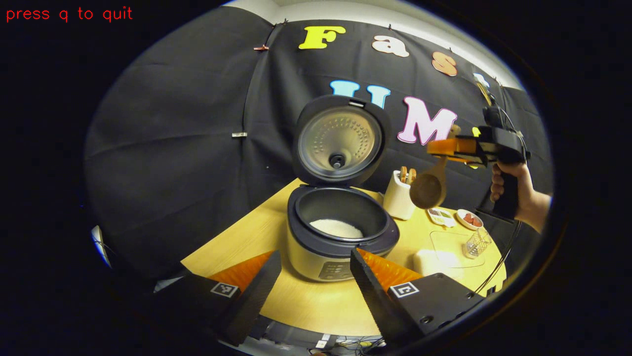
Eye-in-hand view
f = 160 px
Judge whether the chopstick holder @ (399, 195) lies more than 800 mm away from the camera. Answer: no
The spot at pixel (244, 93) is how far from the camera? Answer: about 730 mm
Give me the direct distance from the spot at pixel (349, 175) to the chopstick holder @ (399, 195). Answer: about 264 mm
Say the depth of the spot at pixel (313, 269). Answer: about 240 mm
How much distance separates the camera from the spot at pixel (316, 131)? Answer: about 338 mm
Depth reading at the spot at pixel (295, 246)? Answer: about 254 mm
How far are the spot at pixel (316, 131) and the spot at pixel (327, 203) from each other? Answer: about 214 mm
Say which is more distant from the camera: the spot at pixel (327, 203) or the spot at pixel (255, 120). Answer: the spot at pixel (255, 120)
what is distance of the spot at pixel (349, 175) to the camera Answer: about 420 mm
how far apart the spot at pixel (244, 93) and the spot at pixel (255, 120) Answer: about 220 mm
